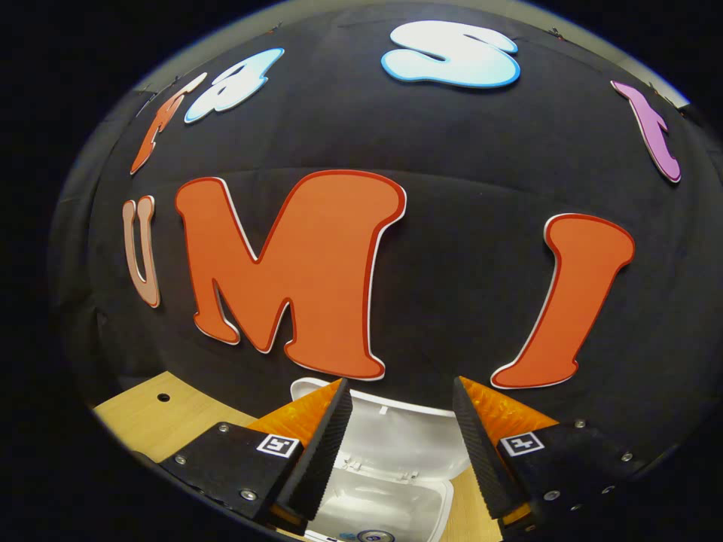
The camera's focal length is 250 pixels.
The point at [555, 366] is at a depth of 22.6cm.
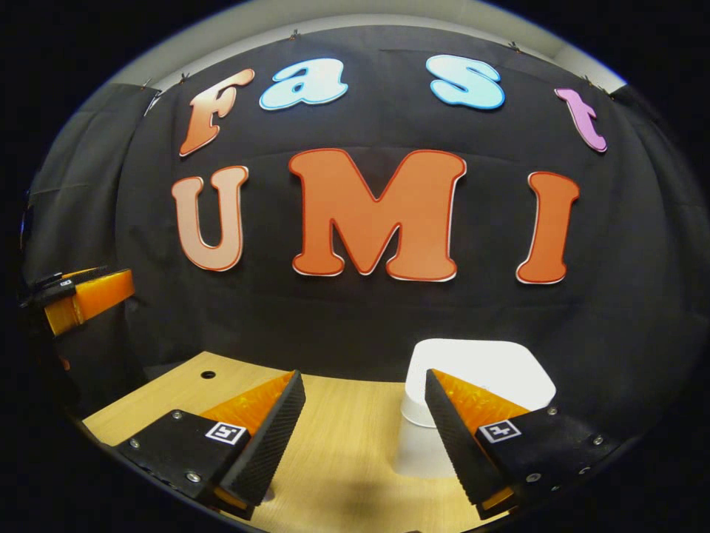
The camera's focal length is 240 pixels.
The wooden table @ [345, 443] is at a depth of 35.7cm.
